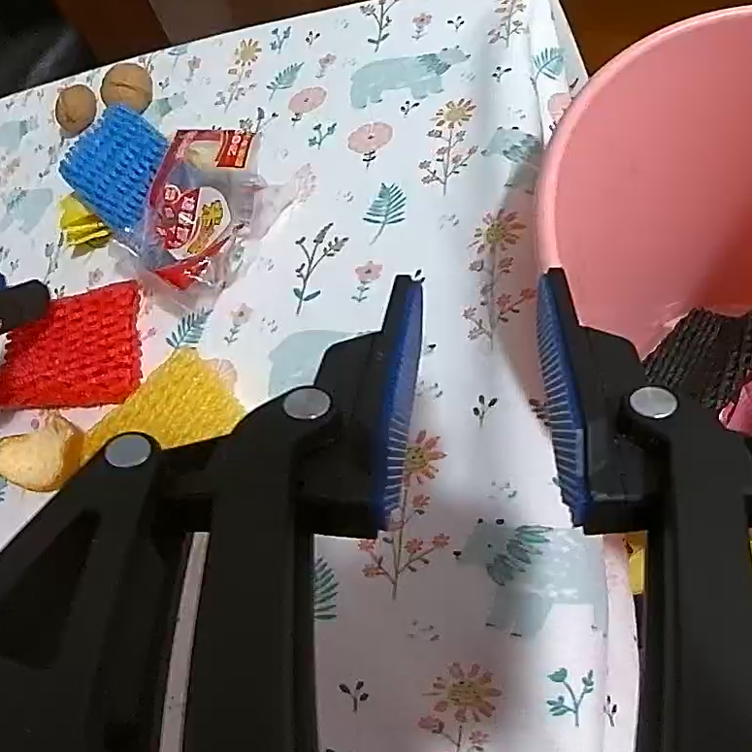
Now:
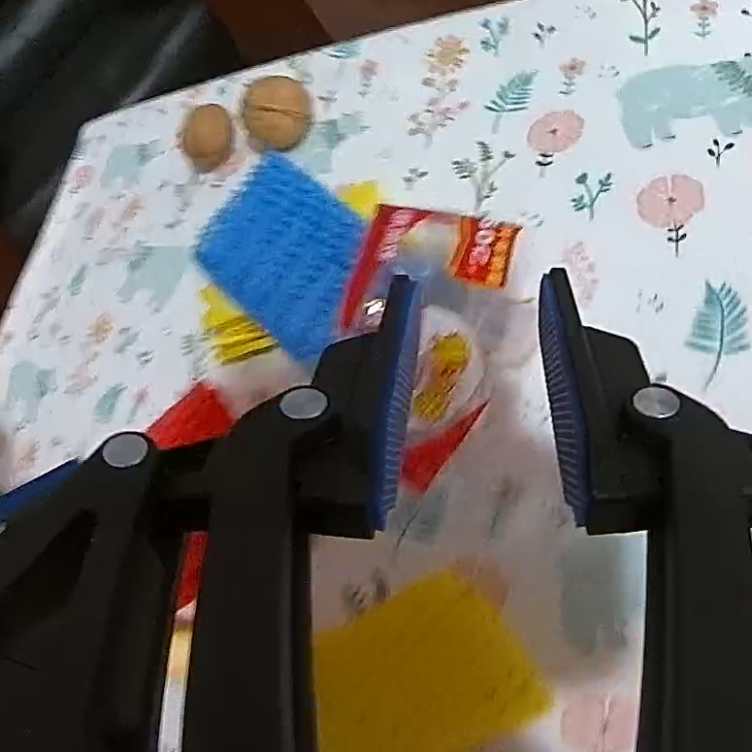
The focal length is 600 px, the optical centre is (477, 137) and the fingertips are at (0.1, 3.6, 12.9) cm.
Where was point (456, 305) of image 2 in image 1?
[217, 184]
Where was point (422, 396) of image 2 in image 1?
[194, 242]
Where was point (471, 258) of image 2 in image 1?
[227, 154]
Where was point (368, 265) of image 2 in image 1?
[166, 166]
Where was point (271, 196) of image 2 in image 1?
[115, 128]
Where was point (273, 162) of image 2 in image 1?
[119, 107]
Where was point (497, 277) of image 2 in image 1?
[240, 161]
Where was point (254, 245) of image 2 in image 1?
[100, 158]
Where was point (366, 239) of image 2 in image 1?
[167, 151]
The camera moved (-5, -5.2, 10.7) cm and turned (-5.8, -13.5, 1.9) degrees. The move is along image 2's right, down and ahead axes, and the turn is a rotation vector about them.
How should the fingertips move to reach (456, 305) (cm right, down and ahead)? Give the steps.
Match in image 1: (217, 184)
Lens distortion: large, but it mostly cancels out here
Corrected for the turn = (217, 184) rotated by (5.8, 13.5, -1.9) degrees = (373, 128)
Shift in y = 128 - 305 = -177 px
Pixels from centre = 128 - 137 = -9 px
Depth = (focal length * move down - pixels from centre * move ahead) / shift = (600 * (-5.2) - (-9) * 10.7) / (-177) = (-3120 - (-96.3)) / (-177) = -3023.7 / (-177) = 17.1 cm
Right of the camera = (x - centre x) * depth / focal length = (456 - 477) * 17.1 / 600 = -0.6 cm
Down from the camera = (y - centre y) * depth / focal length = (305 - 137) * 17.1 / 600 = 4.8 cm
Offset = (right, down, depth) - fingertips = (-0.6, 4.8, 17.1) - (0.1, 3.6, 12.9) = (-0.7, 1.2, 4.2) cm
Between the fingers? no
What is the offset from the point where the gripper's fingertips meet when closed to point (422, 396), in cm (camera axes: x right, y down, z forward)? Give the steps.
Match in image 1: (194, 242)
Lens distortion: large, but it mostly cancels out here
Corrected for the turn = (194, 242) rotated by (5.8, 13.5, -1.9) degrees = (357, 181)
Shift in y = 181 - 396 = -215 px
Pixels from centre = 181 - 137 = 44 px
Depth = (focal length * move down - pixels from centre * move ahead) / shift = (600 * (-5.2) - 44 * 10.7) / (-215) = (-3120 - 470.8) / (-215) = -3590.8 / (-215) = 16.7 cm
Right of the camera ~ -1.6 cm
Down from the camera ~ 7.8 cm
Offset = (right, down, depth) - fingertips = (-1.6, 7.8, 16.7) - (0.1, 3.6, 12.9) = (-1.7, 4.2, 3.8) cm
Between the fingers? no
